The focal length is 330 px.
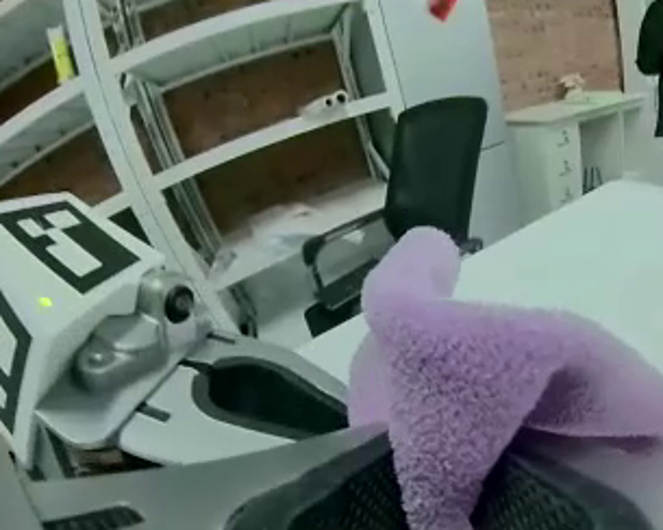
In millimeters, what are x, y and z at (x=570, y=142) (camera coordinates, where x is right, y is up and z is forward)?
(1384, 768, 1536)

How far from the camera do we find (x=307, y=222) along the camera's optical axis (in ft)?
4.550

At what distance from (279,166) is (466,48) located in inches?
46.07

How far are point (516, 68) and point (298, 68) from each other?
61.40 inches

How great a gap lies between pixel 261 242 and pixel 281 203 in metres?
0.603

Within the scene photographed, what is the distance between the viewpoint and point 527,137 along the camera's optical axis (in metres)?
1.627

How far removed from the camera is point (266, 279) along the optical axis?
152.7 cm

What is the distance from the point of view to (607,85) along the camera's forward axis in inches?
79.62

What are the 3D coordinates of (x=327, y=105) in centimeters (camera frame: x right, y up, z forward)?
(-3.8, 56.1, 112.6)

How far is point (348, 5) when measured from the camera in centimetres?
116.8

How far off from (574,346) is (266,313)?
153.3cm

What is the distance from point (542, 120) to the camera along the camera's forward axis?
1.496m

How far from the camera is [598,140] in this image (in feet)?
5.682

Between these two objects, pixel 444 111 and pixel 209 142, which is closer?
pixel 444 111

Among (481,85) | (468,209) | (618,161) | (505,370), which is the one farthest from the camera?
(618,161)

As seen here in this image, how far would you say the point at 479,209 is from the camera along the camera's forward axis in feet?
5.126

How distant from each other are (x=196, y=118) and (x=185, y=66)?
1.140 feet

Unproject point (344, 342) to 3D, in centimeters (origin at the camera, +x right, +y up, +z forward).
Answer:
(1.3, -8.8, 37.8)

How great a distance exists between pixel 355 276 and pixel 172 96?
143.3 centimetres

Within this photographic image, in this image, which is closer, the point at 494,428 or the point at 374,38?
the point at 494,428

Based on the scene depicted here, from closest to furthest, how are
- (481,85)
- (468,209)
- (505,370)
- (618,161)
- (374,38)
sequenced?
(505,370) → (468,209) → (374,38) → (481,85) → (618,161)

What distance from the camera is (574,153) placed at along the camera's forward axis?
1568 millimetres

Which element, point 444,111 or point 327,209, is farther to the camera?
point 327,209
